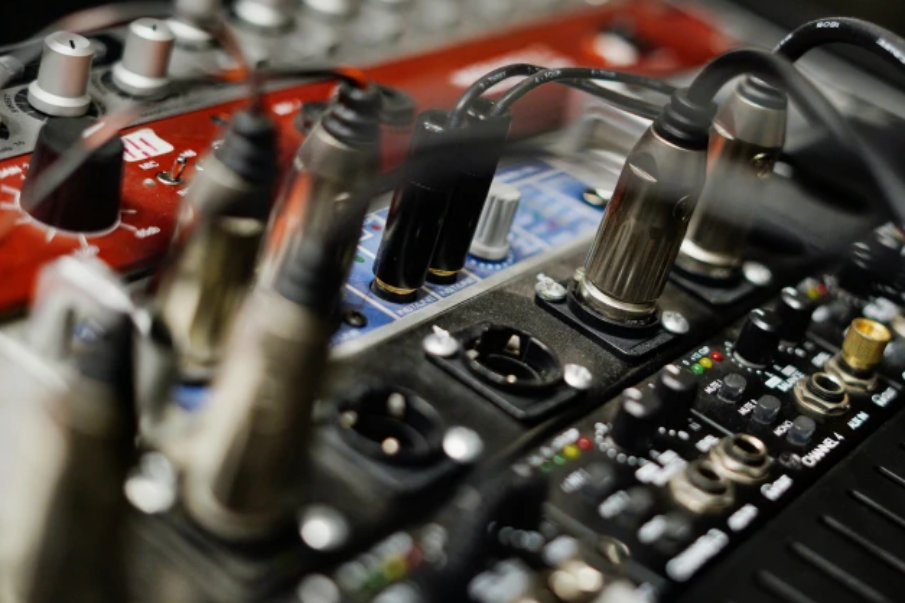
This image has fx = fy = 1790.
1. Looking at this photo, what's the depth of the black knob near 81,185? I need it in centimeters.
44.5 cm
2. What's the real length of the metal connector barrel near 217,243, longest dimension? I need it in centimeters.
6.3 cm
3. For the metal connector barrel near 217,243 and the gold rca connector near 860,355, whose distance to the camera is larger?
the gold rca connector
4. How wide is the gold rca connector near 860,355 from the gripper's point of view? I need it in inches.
0.5 in
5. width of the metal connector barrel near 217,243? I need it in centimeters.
1.9 cm
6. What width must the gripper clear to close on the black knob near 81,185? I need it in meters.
0.026 m
